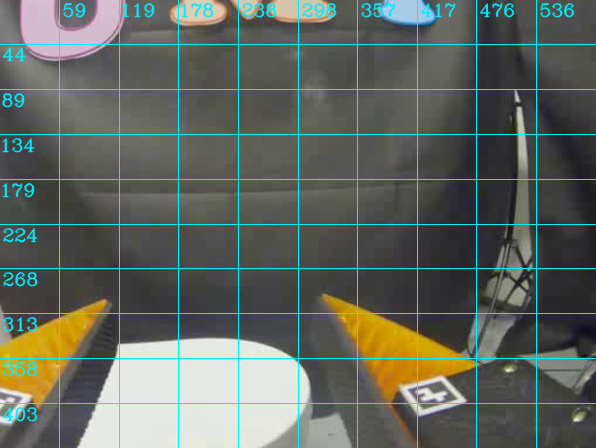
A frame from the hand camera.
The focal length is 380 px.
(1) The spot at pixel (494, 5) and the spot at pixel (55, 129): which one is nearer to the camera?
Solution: spot at pixel (55, 129)
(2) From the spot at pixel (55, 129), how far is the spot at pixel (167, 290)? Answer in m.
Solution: 0.472
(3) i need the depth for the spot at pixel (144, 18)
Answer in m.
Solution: 0.670
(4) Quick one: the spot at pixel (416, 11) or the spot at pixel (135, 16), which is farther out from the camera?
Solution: spot at pixel (416, 11)
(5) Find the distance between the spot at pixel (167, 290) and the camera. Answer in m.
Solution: 0.780
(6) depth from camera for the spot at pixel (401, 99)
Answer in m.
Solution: 0.805
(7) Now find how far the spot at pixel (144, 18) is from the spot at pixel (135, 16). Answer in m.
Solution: 0.023
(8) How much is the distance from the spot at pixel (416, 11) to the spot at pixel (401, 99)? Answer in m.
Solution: 0.282
